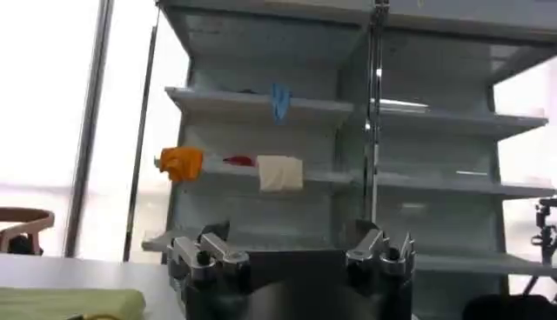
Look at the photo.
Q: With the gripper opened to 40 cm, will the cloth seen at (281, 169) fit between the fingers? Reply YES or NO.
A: YES
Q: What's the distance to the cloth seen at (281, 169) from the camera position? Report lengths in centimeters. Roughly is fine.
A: It's roughly 128 cm from the lens.
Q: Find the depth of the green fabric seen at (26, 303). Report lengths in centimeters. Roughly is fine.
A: It's about 44 cm away.
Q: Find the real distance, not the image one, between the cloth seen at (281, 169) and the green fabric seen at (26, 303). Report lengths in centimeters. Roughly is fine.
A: Around 95 cm.
